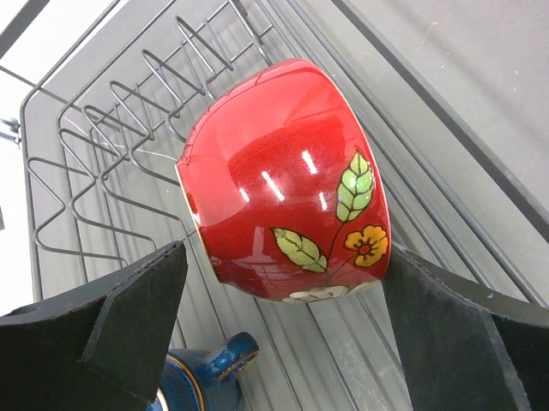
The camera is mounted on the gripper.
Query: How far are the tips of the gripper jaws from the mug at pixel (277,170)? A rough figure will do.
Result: Looks like 6 centimeters.
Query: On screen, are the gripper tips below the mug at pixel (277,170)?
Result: Yes.
